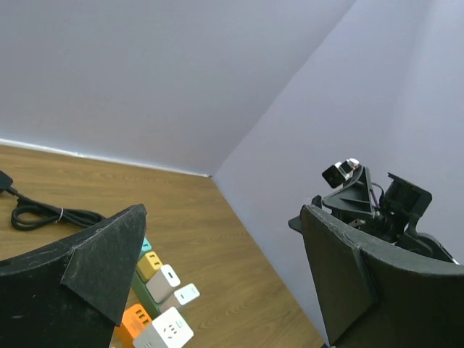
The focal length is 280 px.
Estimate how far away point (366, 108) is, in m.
0.881
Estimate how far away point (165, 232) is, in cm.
74.7
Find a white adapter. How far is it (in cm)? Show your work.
Location: (164, 280)
Edges: (151, 294), (174, 271)
Apparent size = sqrt((174 - 151)**2 + (294 - 271)**2) = 33 px
Actual size ~ 6.3 cm
Distance = focal length * actual size / apparent size = 280 * 6.3 / 33 = 53.5 cm
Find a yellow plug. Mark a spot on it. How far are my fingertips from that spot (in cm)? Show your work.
Where the fingertips would meet: pixel (222, 209), depth ~ 14.9 cm
Yellow plug: pixel (150, 262), depth ~ 53.9 cm
Ahead = object depth - fingertip depth = 53.9 - 14.9 = 39.0 cm
Right of the fingertips ~ -15.3 cm
Down from the fingertips ~ 14.5 cm
Straight-line distance = sqrt(ahead**2 + right**2 + down**2) = sqrt(39.0**2 + (-15.3)**2 + 14.5**2) = 44.3 cm
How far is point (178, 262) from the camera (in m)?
0.696
